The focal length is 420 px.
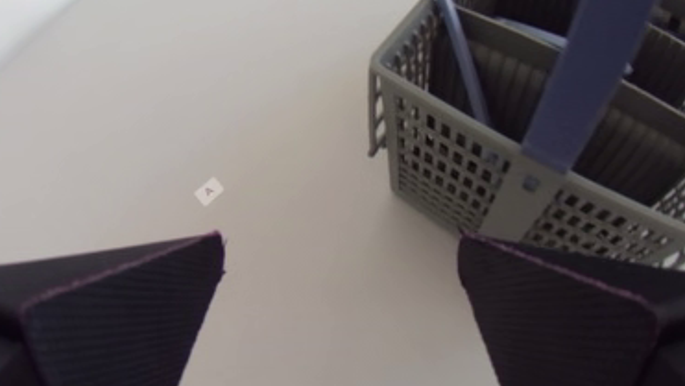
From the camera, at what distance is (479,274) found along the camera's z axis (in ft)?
0.30

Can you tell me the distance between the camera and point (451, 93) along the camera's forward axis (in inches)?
7.99

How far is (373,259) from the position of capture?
243 mm

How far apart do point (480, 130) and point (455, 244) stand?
115 millimetres

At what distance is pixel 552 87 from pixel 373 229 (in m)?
0.16

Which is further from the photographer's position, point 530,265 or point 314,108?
point 314,108

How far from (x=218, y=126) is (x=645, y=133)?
0.894 feet

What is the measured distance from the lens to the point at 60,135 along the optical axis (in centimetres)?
31.9

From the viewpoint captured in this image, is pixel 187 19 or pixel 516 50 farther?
pixel 187 19

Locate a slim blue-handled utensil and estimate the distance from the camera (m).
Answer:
[451, 24], 0.171 m

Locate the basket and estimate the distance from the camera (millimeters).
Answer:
(468, 157), 154 millimeters

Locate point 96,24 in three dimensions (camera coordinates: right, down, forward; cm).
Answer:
(-27.6, -17.9, 38.2)

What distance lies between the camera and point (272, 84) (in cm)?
30.8

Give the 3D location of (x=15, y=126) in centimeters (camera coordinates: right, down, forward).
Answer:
(-34.1, -5.6, 33.6)

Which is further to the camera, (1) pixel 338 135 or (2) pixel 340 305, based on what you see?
(1) pixel 338 135

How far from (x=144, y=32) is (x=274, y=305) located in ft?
0.98

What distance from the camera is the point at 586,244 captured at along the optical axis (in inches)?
5.41

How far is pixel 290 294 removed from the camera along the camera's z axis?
0.24 metres

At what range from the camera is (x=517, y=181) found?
0.14 meters
